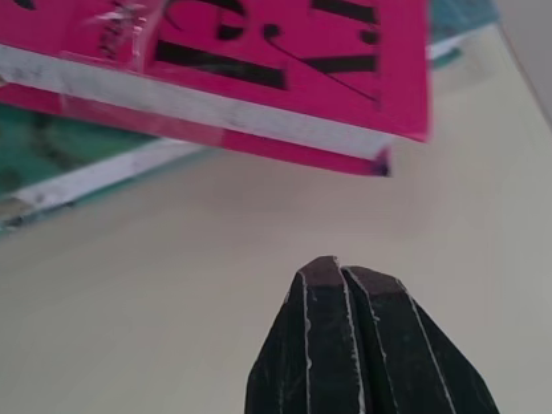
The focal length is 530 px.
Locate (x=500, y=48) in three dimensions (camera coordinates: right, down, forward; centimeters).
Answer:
(11.8, -8.3, 27.2)

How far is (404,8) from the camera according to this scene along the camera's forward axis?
0.623ft

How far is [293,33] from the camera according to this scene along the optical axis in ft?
0.57

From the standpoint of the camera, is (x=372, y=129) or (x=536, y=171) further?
(x=536, y=171)

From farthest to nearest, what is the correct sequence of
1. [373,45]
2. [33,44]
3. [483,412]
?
1. [373,45]
2. [33,44]
3. [483,412]

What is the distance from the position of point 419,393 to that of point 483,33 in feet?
0.83

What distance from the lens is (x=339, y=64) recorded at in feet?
0.57

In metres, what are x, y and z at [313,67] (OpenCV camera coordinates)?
(0.012, -0.045, 0.170)

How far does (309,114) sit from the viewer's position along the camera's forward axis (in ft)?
0.54

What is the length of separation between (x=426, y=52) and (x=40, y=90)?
12.8 centimetres

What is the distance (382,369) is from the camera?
6.5 cm

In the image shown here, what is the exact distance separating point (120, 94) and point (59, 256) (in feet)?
0.20

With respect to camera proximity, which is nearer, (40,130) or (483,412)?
(483,412)

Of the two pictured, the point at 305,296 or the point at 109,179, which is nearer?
the point at 305,296

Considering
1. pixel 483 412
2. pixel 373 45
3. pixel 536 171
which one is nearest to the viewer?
pixel 483 412

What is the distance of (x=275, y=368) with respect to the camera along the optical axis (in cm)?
6.8

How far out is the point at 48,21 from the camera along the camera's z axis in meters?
0.15

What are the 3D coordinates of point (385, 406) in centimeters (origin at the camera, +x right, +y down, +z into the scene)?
(1.3, 2.4, 6.1)

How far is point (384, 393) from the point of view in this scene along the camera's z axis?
0.06 metres

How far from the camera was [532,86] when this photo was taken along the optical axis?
0.896 ft

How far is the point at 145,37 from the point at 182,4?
1.8cm

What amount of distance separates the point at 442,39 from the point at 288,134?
3.37 inches
